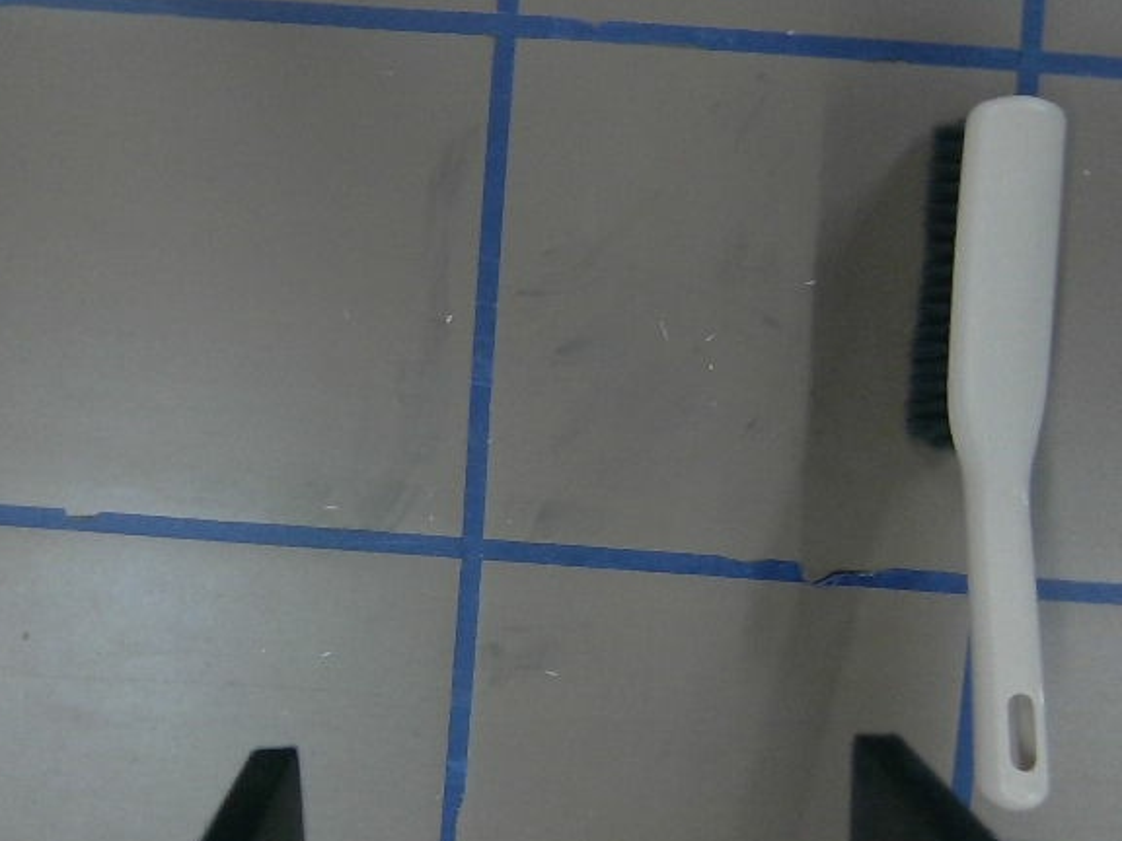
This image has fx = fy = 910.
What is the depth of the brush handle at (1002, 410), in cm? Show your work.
Real size ≈ 27.1 cm
Edges: (992, 800), (1011, 98)
Size in the image = sqrt((1011 - 992)^2 + (800 - 98)^2) = 702 px
Distance from the camera = focal length * real size / size in the image = 910 * 27.1 / 702 = 35.1 cm
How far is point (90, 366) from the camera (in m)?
0.417
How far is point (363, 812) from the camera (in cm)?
42.8
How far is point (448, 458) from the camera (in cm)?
41.7
